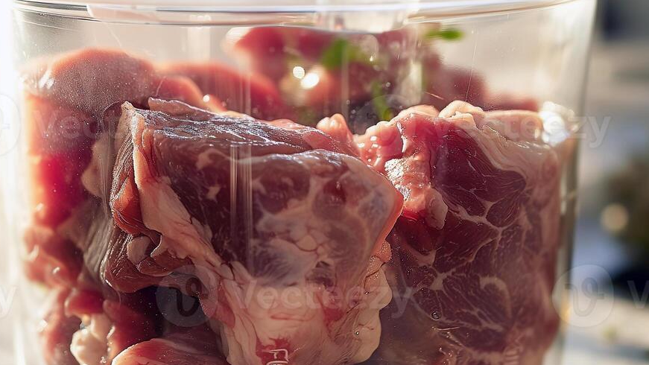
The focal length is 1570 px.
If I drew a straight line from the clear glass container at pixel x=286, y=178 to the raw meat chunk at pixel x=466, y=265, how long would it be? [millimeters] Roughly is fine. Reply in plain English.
The real-world distance between the clear glass container at pixel x=286, y=178 and the raw meat chunk at pixel x=466, y=265 is approximately 46 mm.

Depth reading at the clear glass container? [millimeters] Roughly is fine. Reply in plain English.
By my estimate, the clear glass container is 285 mm from the camera.

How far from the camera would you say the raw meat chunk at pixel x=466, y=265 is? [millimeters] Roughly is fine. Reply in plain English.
The scene depth at the raw meat chunk at pixel x=466, y=265 is 306 mm.

